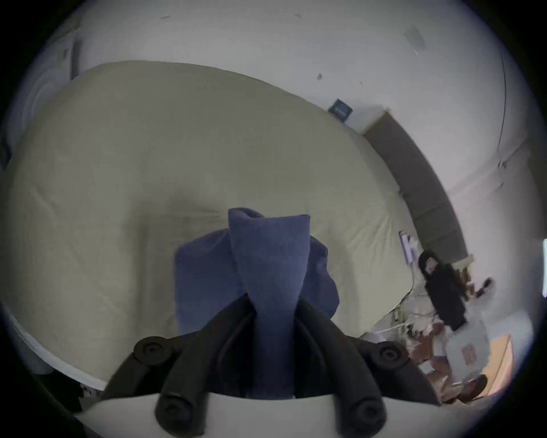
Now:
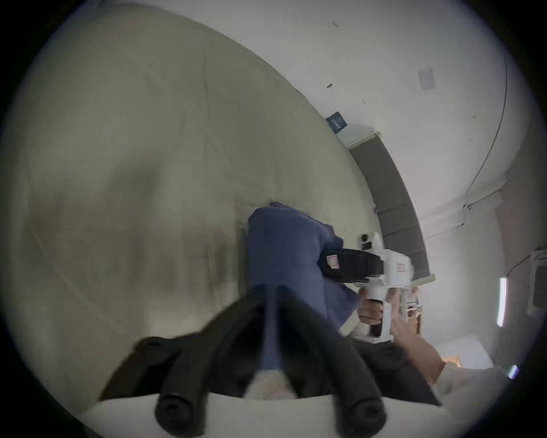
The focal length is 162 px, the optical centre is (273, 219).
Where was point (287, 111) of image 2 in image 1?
[263, 124]
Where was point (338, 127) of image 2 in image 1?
[343, 114]
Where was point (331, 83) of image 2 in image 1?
[320, 73]
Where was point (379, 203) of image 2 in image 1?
[403, 185]
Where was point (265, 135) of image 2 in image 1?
[226, 164]
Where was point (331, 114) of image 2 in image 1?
[332, 103]
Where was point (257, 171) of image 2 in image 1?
[213, 203]
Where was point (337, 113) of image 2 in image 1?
[338, 101]
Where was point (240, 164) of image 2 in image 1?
[196, 202]
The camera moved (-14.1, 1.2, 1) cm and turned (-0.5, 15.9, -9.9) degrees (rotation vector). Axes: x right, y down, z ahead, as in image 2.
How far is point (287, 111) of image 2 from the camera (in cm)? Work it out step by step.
In image 1: (263, 124)
Lens distortion: too large to triangulate
Depth by eye ≈ 40.8 cm
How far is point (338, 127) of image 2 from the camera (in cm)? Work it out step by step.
In image 1: (343, 114)
Lens distortion: too large to triangulate
Depth by eye ≈ 107.9 cm
